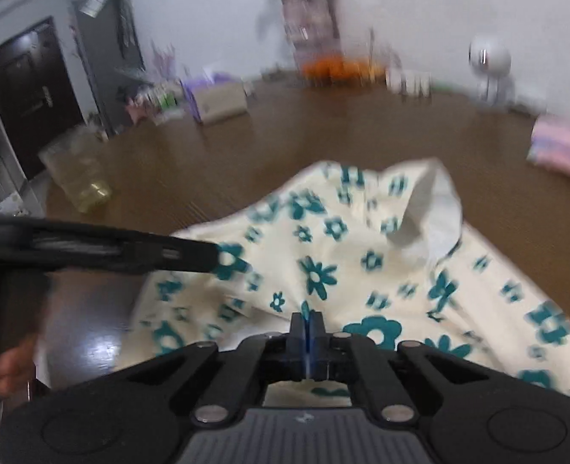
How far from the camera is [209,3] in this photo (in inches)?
46.60

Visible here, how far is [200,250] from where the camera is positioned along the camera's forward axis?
168mm

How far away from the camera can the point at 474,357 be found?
135mm

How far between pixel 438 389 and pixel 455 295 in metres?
0.12

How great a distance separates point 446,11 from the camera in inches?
19.25

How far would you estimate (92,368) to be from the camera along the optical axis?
0.19 meters

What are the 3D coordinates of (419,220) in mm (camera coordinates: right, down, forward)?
(89, -8, 198)

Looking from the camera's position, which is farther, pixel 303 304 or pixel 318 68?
pixel 318 68

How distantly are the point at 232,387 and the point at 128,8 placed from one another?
10.555 ft

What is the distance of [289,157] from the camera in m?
0.39

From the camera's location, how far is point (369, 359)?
0.265ft

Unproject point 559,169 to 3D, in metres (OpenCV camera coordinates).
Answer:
(0.335, -0.083, 0.278)

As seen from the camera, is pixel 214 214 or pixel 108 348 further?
pixel 214 214

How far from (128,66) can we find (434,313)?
3052mm

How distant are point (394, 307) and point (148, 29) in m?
2.68

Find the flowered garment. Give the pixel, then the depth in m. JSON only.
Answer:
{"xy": [349, 253], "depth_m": 0.195}

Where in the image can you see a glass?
(80, 176)

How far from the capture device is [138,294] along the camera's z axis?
0.24 meters

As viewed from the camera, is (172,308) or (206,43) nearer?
(172,308)
